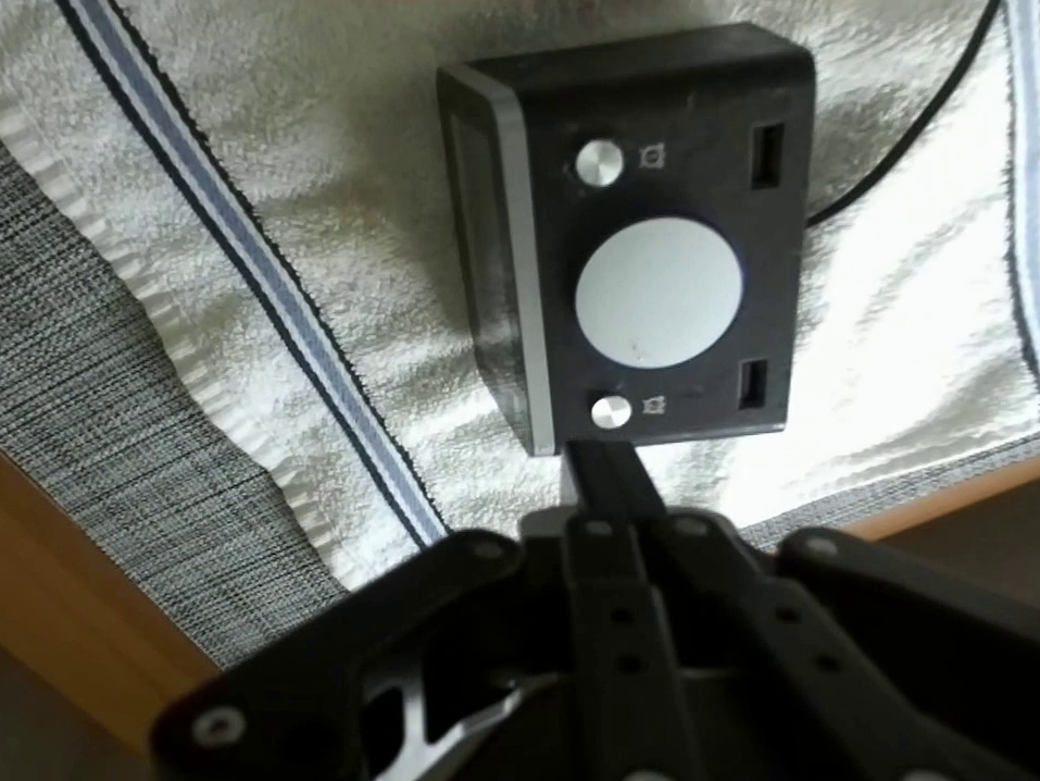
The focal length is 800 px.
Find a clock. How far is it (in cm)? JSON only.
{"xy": [639, 205], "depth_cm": 17.8}
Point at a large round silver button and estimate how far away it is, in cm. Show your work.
Pixel: (660, 292)
Edges: (582, 330), (735, 254)
Apparent size = sqrt((735 - 582)^2 + (330 - 254)^2) = 171 px
Actual size: about 3.9 cm
Depth = focal length * actual size / apparent size = 800 * 3.9 / 171 = 18.2 cm
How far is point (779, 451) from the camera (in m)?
0.29
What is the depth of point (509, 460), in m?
0.29
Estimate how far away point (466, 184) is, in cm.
22.2
